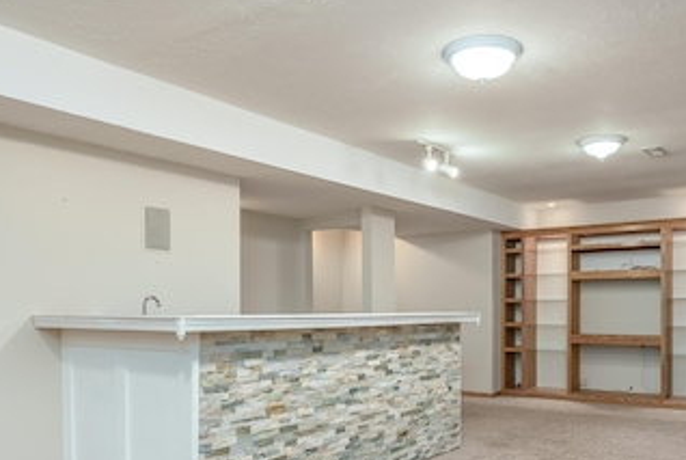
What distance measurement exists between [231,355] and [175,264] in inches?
57.7

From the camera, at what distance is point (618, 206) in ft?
24.0

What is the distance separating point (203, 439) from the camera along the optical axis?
2.87 meters

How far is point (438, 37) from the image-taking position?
3099mm

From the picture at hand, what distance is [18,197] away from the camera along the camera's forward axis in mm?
3608

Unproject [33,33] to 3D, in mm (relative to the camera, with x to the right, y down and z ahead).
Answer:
(-1396, -870, 3207)

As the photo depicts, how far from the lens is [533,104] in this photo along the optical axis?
13.2 ft

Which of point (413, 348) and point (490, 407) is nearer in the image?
point (413, 348)

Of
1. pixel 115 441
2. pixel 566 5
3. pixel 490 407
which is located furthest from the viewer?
pixel 490 407

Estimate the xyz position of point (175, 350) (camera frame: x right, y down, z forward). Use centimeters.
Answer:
(-75, 56, 294)

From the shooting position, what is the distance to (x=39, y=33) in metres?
3.20

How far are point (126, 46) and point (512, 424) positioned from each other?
4.31m

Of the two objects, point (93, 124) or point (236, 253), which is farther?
point (236, 253)

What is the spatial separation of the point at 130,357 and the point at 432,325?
2.06 m

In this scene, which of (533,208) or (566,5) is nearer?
(566,5)

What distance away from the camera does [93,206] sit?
3.94m

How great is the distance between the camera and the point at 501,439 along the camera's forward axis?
491cm

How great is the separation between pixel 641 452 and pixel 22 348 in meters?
4.07

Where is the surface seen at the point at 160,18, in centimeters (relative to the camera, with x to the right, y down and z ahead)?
(-78, -90, 302)

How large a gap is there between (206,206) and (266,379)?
1783 mm

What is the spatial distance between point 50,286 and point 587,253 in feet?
19.4

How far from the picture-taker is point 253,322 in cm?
298

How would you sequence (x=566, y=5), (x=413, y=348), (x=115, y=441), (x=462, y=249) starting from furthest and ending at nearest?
(x=462, y=249) > (x=413, y=348) > (x=115, y=441) > (x=566, y=5)
